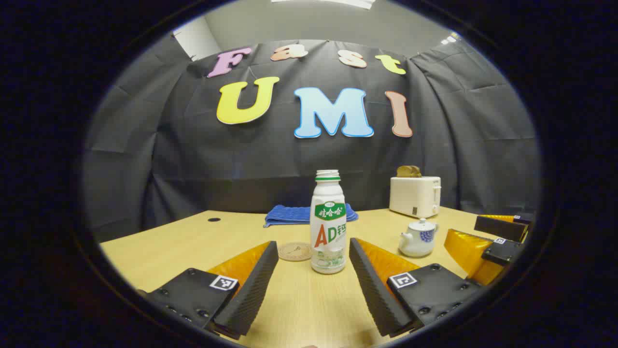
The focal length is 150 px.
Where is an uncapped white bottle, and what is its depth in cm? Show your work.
Location: (329, 224)
Opposite edges: (309, 221), (346, 222)
Apparent size = sqrt((346 - 309)**2 + (222 - 221)**2) = 37 px
Physical size ~ 6.0 cm
Distance from the camera = focal length * physical size / apparent size = 150 * 6.0 / 37 = 24.3 cm
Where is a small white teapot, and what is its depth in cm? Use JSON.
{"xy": [418, 238], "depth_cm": 22.2}
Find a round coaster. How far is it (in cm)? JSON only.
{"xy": [295, 252], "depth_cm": 33.4}
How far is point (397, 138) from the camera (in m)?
0.677
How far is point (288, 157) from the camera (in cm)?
65.8
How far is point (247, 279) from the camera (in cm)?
7.6
